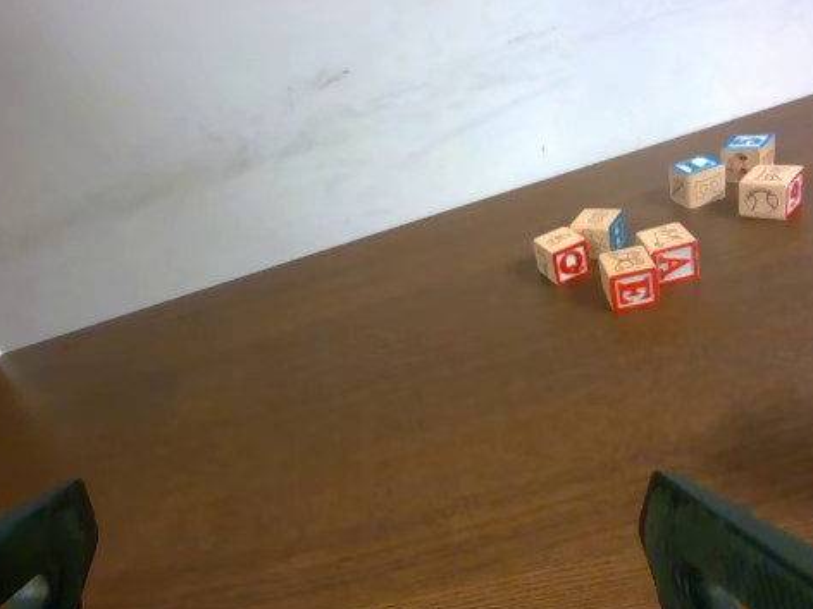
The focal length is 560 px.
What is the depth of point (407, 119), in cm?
56.1
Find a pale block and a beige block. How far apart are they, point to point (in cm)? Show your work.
Pale block: at (667, 239), depth: about 37.8 cm
Beige block: at (770, 188), depth: about 39.5 cm
Difference in the image plane: about 9.3 cm
Depth difference = 39.5 - 37.8 = 1.7 cm
Distance = sqrt(difference in the image plane^2 + depth difference^2) = sqrt(9.3^2 + 1.7^2) = 9.5 cm
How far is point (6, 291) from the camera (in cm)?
65.9
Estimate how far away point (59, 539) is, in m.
0.083
